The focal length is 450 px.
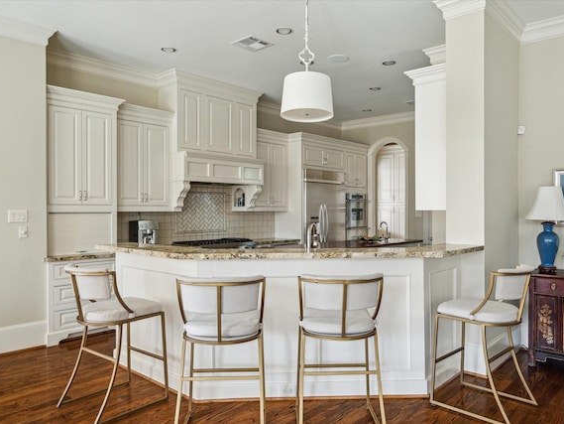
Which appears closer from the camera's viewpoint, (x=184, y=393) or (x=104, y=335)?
(x=184, y=393)

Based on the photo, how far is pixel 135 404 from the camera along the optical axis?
2.91 m

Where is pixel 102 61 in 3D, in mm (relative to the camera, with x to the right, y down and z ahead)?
(-1950, -1640, 4979)

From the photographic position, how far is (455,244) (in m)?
3.50

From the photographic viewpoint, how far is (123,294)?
364cm

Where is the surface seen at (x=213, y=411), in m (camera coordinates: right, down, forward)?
(-0.42, 1.23, 2.80)

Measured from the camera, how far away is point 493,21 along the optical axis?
3593 millimetres

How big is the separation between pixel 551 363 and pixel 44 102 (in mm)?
4980

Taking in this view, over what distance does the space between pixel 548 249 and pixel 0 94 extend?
4.87 meters

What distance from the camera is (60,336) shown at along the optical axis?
4.36m

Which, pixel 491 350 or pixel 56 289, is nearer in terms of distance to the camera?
pixel 491 350

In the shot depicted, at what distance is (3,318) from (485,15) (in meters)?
4.79

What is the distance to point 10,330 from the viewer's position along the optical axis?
410cm

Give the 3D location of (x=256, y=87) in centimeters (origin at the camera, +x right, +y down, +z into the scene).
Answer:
(-34, -163, 594)

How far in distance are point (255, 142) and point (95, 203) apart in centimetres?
227

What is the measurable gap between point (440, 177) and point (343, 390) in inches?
82.3

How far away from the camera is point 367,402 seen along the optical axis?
9.24 ft

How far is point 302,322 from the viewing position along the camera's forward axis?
2572 millimetres

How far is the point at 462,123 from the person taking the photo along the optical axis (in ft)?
11.8

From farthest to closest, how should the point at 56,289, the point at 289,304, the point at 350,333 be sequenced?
1. the point at 56,289
2. the point at 289,304
3. the point at 350,333

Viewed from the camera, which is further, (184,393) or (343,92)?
(343,92)

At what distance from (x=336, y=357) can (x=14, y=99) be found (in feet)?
11.7

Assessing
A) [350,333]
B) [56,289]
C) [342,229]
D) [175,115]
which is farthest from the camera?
[342,229]
